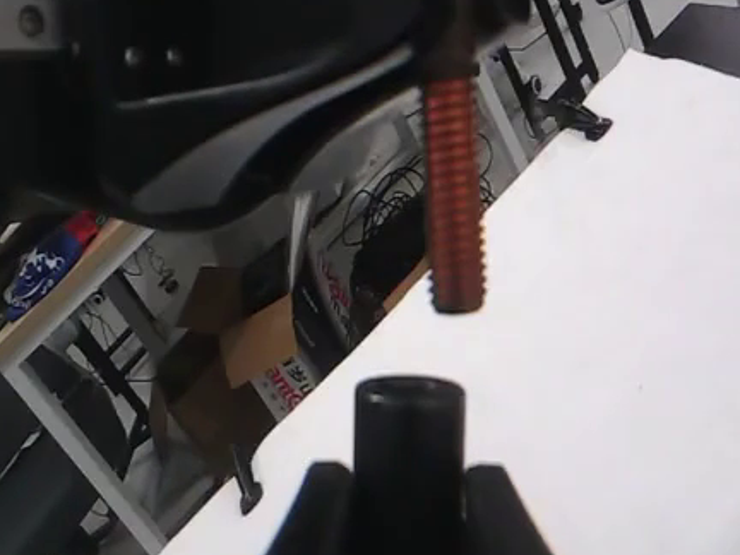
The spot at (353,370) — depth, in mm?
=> 660mm
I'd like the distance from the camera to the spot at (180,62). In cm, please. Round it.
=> 13cm
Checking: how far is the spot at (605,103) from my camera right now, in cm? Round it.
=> 72cm
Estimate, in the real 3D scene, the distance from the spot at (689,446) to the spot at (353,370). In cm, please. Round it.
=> 31cm
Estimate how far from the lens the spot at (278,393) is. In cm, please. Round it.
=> 153cm
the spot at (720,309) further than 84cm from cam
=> No
